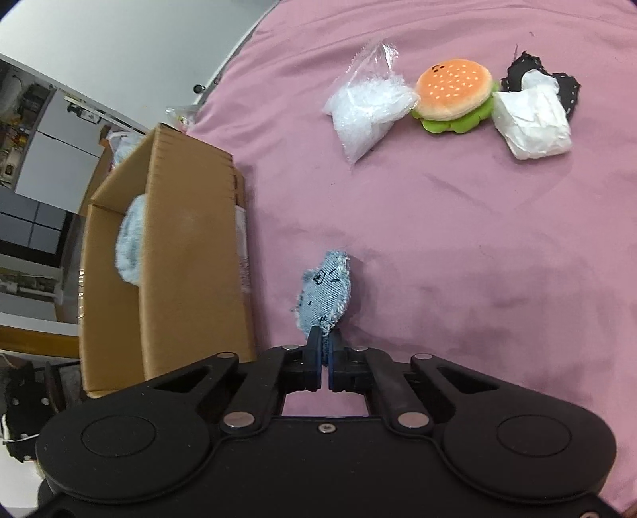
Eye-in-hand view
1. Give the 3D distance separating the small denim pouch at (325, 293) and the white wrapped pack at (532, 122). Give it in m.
0.141 meters
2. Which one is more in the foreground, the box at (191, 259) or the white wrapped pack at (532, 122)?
The white wrapped pack
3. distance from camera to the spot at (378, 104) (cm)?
16.3 centimeters
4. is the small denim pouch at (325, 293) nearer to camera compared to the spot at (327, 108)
Yes
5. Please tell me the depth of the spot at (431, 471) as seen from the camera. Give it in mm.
41 millimeters
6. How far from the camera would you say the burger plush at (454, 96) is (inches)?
5.7 inches
